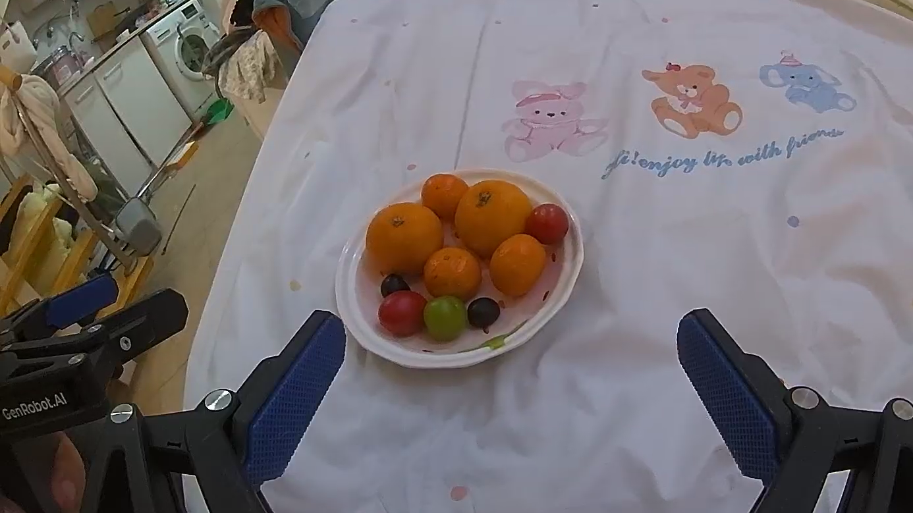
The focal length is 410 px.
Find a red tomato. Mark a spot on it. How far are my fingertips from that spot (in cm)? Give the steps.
Where the fingertips would meet: at (514, 310), depth ~ 12.9 cm
Red tomato: at (547, 222), depth ~ 29.6 cm
Forward = object depth - fingertip depth = 29.6 - 12.9 = 16.7 cm
Right of the fingertips ~ 2.5 cm
Down from the fingertips ~ -1.9 cm
Distance = sqrt(forward**2 + right**2 + down**2) = sqrt(16.7**2 + 2.5**2 + (-1.9)**2) = 17.0 cm
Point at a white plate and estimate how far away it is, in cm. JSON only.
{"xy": [363, 323], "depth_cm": 27.6}
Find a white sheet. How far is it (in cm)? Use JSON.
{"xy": [847, 261], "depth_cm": 23.2}
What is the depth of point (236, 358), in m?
0.261
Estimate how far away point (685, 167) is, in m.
0.345
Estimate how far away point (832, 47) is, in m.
0.428
